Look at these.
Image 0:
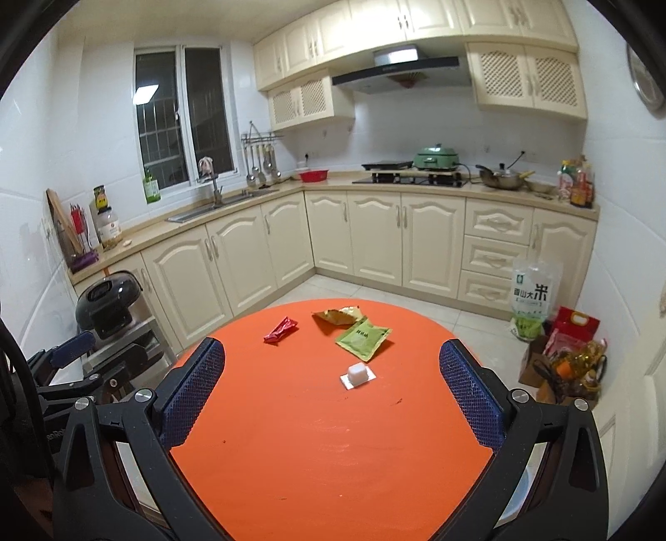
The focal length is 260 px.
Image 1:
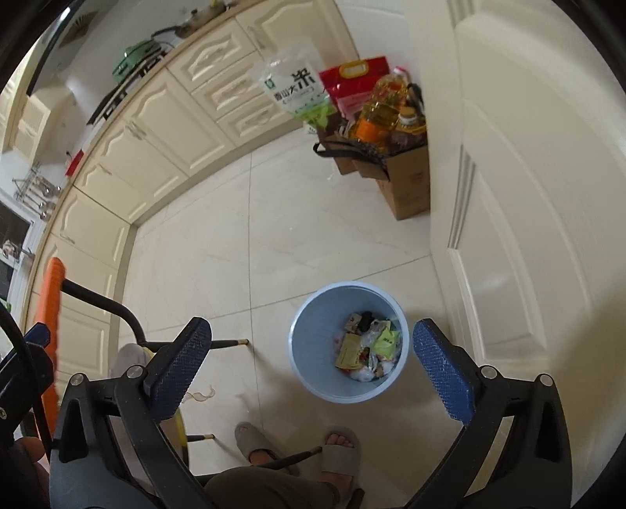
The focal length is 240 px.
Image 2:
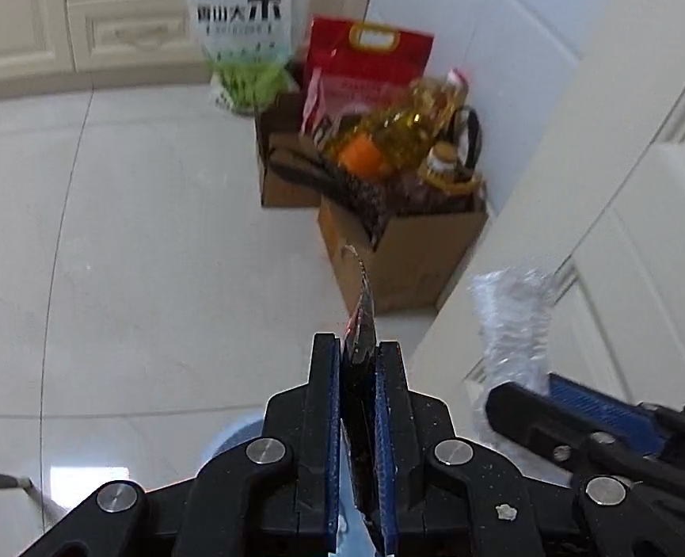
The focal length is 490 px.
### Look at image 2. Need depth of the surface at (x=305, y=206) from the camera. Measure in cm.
118.2

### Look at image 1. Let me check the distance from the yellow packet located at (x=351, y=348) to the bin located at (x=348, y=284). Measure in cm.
22.1

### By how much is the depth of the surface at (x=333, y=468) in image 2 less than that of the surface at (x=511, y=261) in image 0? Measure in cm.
113.7

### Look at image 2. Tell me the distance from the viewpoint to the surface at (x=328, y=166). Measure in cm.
90.8

